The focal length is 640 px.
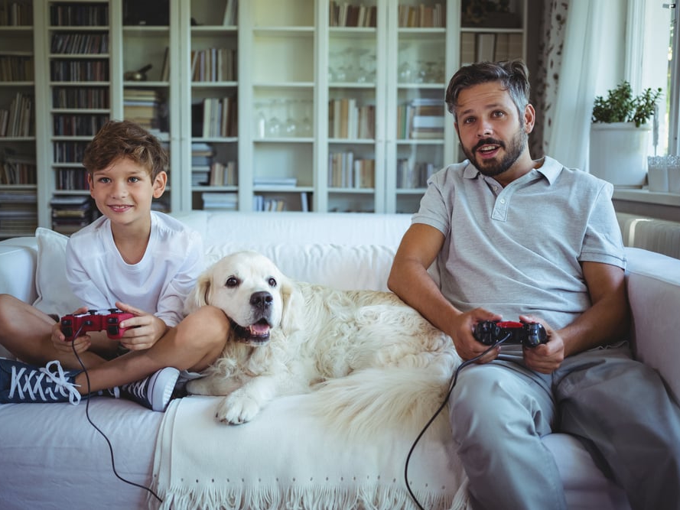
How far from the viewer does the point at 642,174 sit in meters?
3.06

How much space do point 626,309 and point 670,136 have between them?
1808 mm

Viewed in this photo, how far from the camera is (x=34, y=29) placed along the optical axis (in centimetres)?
422

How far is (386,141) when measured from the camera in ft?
14.4

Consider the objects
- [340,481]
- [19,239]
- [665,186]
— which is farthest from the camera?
[665,186]

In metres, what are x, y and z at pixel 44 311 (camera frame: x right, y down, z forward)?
(-0.85, 0.16, 1.83)

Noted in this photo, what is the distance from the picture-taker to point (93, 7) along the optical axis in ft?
13.9

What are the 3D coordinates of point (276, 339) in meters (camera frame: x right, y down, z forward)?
(-0.17, 0.22, 1.66)

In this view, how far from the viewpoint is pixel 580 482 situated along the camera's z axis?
1282 millimetres

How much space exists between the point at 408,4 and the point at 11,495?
3.86 metres

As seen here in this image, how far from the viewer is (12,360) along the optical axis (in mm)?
1486

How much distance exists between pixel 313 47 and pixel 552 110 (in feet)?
5.55

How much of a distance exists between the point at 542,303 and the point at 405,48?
3.16 metres

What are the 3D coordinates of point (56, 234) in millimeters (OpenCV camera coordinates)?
(-905, -66, 2024)

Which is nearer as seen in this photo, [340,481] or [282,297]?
[340,481]

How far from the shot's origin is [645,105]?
2972mm

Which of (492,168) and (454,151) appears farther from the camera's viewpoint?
(454,151)

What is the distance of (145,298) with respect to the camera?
5.65ft

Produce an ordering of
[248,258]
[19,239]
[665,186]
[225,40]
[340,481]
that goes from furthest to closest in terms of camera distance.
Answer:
[225,40], [665,186], [19,239], [248,258], [340,481]

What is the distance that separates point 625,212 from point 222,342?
193cm

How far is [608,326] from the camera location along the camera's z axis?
4.96 ft

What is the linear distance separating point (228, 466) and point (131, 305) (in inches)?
24.1

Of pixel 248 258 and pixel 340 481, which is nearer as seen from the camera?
pixel 340 481
